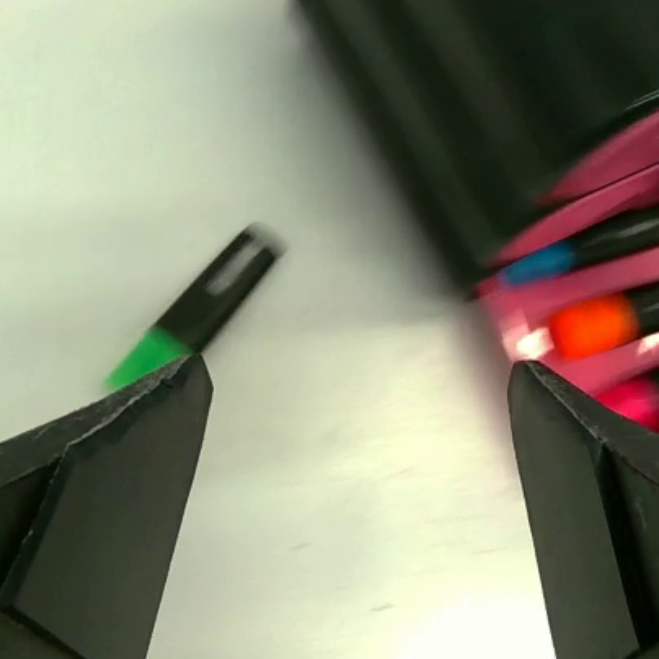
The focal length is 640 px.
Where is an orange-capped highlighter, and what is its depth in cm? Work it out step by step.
Position in the image: (604, 323)
Edge pixels: (630, 291), (645, 334)
Apparent size = √((645 − 630)² + (334 − 291)²) = 46 px
True size ≈ 2.4 cm
Distance from the camera = focal length × true size / apparent size = 640 × 2.4 / 46 = 33.4 cm
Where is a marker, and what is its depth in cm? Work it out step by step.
Position in the image: (225, 283)
Edge pixels: (176, 299), (214, 335)
Apparent size = √((214 − 176)² + (335 − 299)²) = 52 px
True size ≈ 2.6 cm
Distance from the camera = focal length × true size / apparent size = 640 × 2.6 / 52 = 32.0 cm
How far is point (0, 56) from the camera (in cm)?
35.7
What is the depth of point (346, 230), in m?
0.35
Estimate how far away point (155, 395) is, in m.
0.12
